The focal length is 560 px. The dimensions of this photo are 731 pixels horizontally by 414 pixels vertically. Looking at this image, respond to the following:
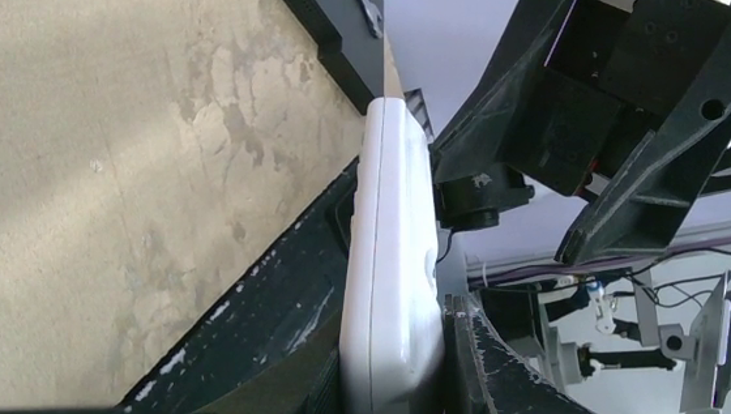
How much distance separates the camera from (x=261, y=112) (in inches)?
16.57

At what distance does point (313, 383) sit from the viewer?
89 millimetres

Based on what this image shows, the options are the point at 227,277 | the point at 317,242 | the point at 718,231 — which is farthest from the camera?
the point at 718,231

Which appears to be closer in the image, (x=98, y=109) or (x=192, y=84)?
(x=98, y=109)

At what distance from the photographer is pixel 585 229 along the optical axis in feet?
0.57

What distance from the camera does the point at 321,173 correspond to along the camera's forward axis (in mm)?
494

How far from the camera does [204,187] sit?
1.144 ft

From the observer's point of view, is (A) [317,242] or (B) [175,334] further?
(A) [317,242]

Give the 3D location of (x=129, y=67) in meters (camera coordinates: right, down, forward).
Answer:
(-0.121, -0.073, 0.310)

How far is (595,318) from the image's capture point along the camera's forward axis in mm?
1403

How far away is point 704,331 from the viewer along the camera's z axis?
741mm

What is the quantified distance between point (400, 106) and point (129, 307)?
172 millimetres

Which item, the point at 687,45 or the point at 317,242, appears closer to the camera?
the point at 687,45

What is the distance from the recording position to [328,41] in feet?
1.73

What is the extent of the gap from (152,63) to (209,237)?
10.2cm

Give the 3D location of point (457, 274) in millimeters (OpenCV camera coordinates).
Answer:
(138, 100, 821)

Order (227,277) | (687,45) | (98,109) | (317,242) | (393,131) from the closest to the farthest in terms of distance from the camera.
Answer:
(393,131)
(687,45)
(98,109)
(227,277)
(317,242)

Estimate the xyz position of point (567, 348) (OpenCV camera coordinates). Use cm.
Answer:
(52.9, 37.0, 141.0)

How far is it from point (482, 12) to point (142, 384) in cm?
62.8

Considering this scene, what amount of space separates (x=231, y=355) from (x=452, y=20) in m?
0.57

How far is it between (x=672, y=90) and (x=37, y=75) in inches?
10.73

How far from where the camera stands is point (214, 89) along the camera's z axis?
37.5 centimetres

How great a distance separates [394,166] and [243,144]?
0.833 feet
